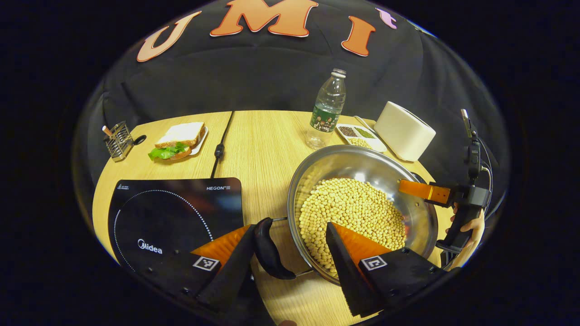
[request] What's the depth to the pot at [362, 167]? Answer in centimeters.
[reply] It's 25.8 cm away.
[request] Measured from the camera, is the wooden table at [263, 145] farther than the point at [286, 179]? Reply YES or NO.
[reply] YES
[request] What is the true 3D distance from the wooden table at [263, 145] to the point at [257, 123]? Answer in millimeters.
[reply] About 125 mm apart.
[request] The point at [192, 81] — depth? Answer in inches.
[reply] Estimated at 12.9 in.
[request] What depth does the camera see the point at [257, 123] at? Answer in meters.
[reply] The depth is 0.415 m.
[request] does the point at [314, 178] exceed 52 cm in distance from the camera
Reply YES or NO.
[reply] NO
